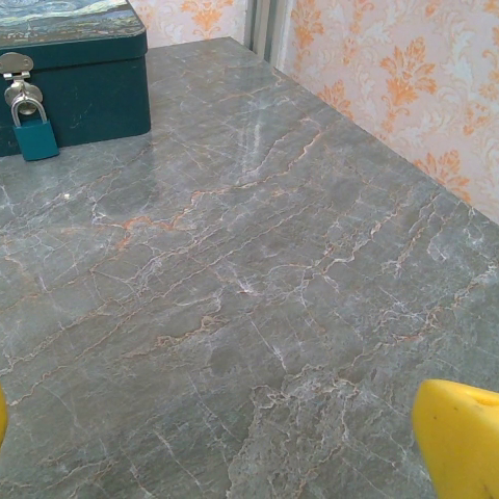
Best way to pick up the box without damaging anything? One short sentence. Grip it by its sides and keep clear of the latch on the front.
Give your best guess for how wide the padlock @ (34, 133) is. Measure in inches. 0.9
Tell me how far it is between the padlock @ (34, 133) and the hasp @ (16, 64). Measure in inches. 1.7
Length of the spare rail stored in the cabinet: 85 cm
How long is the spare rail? The spare rail is 85 cm long.
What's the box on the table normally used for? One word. Storage
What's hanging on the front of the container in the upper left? A teal padlock
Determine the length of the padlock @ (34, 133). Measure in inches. 1.8
